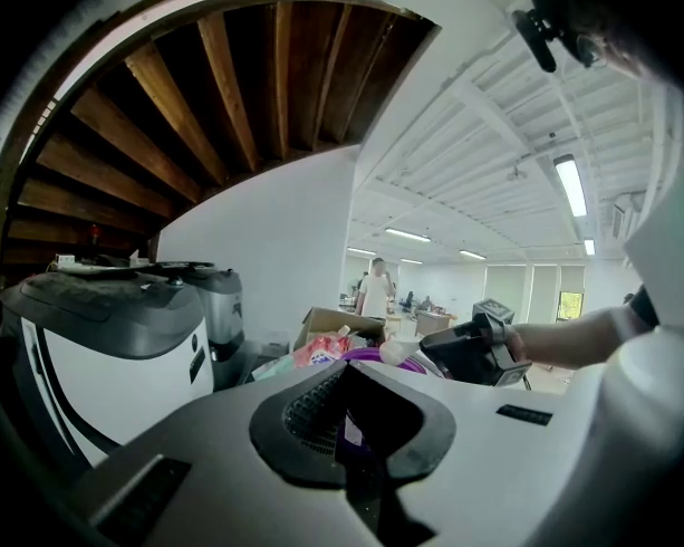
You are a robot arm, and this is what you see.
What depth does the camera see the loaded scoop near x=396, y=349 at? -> 25.9 cm
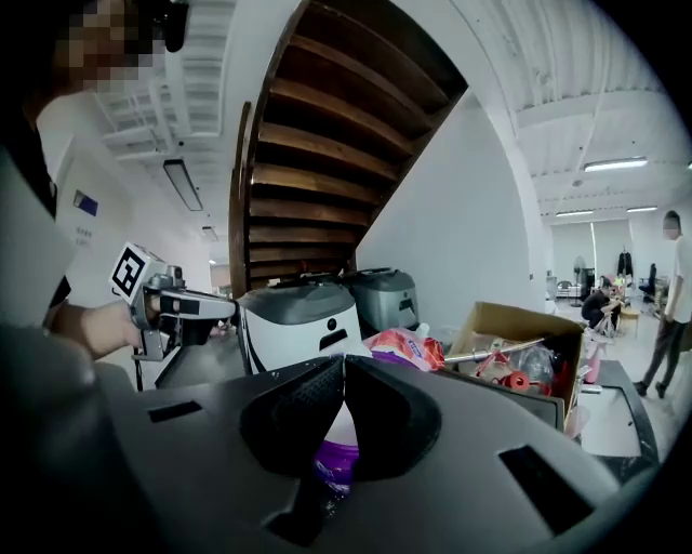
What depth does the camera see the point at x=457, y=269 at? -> 110.5 cm
